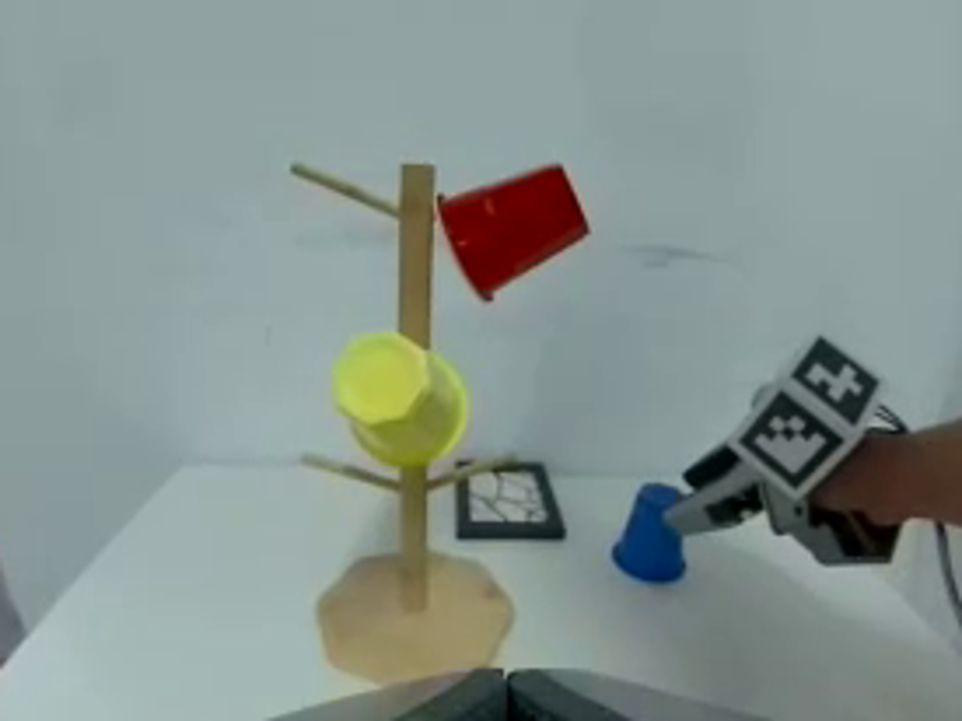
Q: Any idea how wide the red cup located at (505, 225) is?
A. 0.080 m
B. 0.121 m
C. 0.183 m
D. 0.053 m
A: D
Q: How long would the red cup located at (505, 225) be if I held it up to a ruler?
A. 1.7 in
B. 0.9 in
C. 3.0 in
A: C
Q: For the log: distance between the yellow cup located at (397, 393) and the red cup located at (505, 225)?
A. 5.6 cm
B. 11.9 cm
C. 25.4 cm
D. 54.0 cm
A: B
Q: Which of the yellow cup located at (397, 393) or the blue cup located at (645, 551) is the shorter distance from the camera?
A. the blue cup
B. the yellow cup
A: B
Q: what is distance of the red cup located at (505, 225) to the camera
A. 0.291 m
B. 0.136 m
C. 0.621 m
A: A
